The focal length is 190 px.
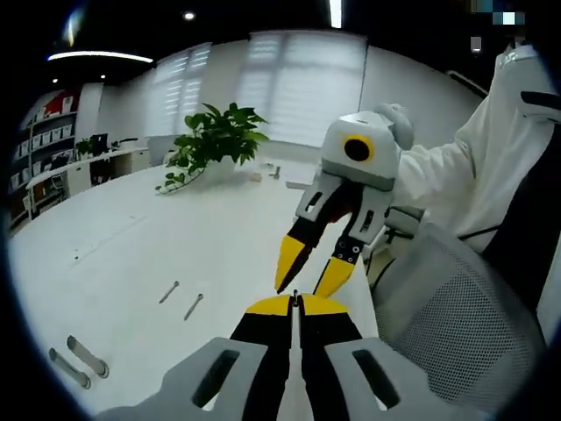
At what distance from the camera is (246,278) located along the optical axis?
291 mm

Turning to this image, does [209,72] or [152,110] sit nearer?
[209,72]

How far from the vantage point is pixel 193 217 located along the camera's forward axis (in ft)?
1.469

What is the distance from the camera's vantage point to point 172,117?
7.844 feet

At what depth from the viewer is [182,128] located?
2422mm

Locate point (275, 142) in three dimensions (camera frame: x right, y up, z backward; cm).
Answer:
(-20.2, 91.4, -224.3)

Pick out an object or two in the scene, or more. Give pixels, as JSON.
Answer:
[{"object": "mesh chair", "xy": [464, 317]}]

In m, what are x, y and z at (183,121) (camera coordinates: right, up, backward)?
(-1.768, 1.515, -2.379)

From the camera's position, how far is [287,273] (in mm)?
149

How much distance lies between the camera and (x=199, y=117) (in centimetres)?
62.0

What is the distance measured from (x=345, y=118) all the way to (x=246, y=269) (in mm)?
280

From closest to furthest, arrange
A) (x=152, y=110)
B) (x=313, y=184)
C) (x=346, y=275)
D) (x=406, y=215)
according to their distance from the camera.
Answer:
(x=346, y=275)
(x=313, y=184)
(x=406, y=215)
(x=152, y=110)

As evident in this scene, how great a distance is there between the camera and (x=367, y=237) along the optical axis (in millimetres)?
149

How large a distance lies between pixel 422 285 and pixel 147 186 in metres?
0.938

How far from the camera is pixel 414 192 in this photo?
214mm

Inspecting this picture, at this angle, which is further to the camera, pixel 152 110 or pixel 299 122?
pixel 152 110

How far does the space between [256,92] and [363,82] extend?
1399 millimetres

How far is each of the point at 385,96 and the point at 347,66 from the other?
2.046 feet
